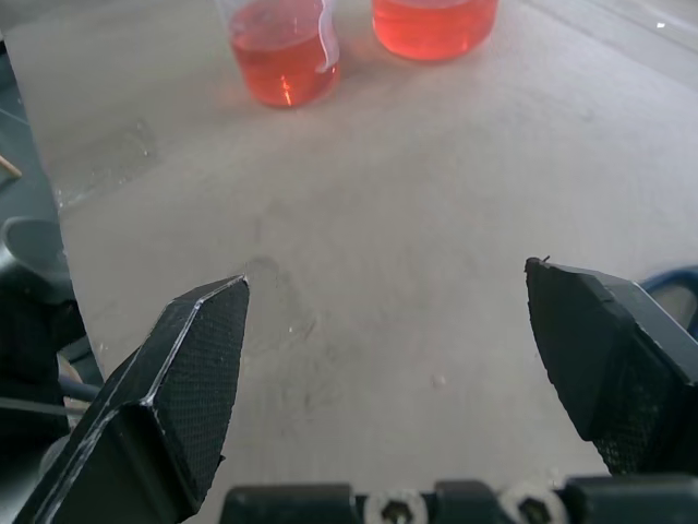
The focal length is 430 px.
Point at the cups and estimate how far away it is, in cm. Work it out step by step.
Pixel: (286, 49)
Endpoints: (235, 54), (337, 54)
Span in pixels = 337 − 235 = 102 px
Real span ≈ 6.2 cm
Distance = focal length × real span ÷ span in pixels = 430 × 6.2 ÷ 102 = 26.1 cm
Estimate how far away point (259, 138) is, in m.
0.263
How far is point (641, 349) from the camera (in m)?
0.064
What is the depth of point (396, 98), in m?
0.270
